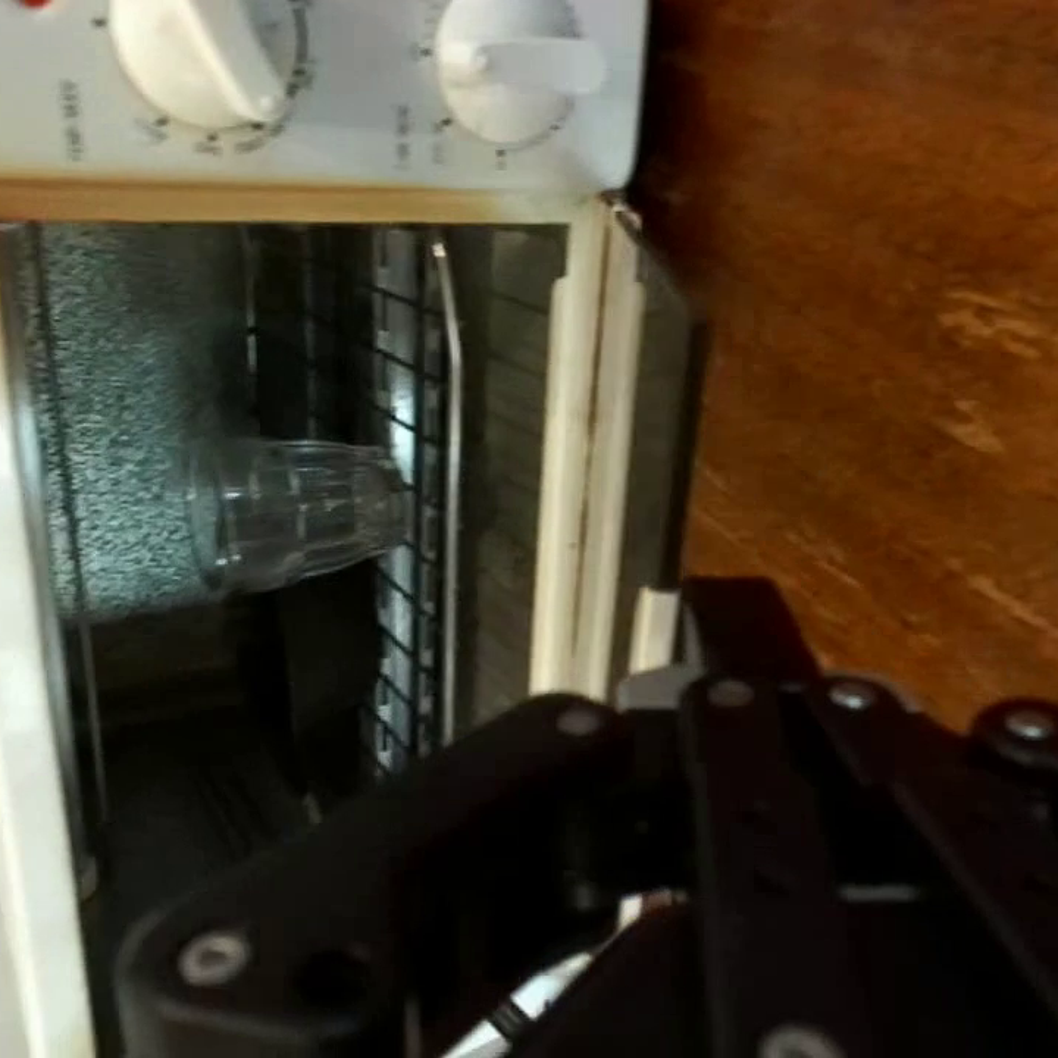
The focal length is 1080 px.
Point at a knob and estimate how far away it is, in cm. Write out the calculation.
Location: (203, 59)
Edge pixels: (121, 66), (274, 66)
Size in the image = 274 − 121 = 153 px
Real size ≈ 3.1 cm
Depth = focal length × real size ÷ size in the image = 1080 × 3.1 ÷ 153 = 21.9 cm
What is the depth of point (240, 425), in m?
0.502
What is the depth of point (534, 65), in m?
0.264
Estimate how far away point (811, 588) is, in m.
0.288
